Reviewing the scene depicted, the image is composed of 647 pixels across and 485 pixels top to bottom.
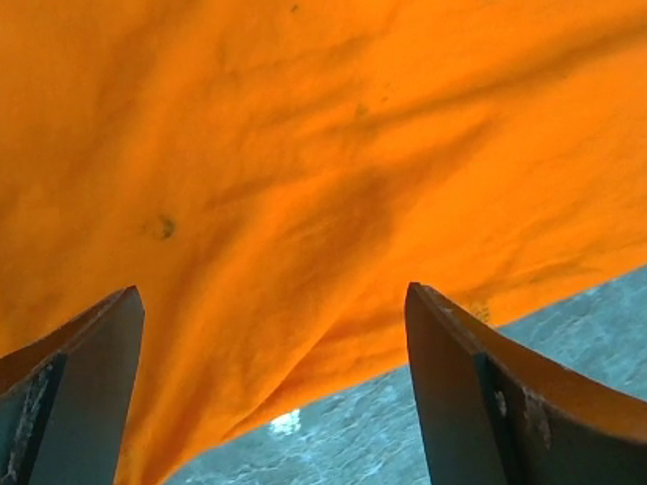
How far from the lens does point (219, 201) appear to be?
0.623 feet

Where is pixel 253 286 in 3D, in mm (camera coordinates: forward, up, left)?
(200, -14, 23)

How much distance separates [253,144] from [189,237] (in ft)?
0.117

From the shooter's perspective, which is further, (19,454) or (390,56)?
(390,56)

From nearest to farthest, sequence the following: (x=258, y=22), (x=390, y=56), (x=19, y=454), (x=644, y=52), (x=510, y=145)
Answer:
1. (x=19, y=454)
2. (x=258, y=22)
3. (x=390, y=56)
4. (x=510, y=145)
5. (x=644, y=52)

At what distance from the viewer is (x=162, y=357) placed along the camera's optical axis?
0.192m

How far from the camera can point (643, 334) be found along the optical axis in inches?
11.31

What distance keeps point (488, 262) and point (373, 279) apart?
0.050 metres

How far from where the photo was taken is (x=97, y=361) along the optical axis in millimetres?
110

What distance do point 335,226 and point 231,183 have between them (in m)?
0.040

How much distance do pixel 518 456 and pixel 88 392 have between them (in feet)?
0.232

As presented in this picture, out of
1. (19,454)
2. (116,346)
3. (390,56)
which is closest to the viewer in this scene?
(19,454)

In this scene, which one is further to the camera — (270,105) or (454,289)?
(454,289)

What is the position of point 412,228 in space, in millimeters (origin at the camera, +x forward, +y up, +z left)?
(221, 5, -31)

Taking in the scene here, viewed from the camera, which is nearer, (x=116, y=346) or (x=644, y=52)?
(x=116, y=346)

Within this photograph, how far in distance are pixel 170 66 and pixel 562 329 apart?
0.630ft

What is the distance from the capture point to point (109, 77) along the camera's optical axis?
0.169 meters

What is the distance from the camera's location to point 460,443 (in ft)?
0.355

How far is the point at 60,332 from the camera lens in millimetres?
108

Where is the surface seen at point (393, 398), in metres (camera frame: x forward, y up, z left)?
(0.235, -0.059, -0.026)

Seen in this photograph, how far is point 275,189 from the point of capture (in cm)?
19.7

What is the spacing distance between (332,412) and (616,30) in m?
0.184

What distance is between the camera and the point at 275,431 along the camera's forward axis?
21.6cm
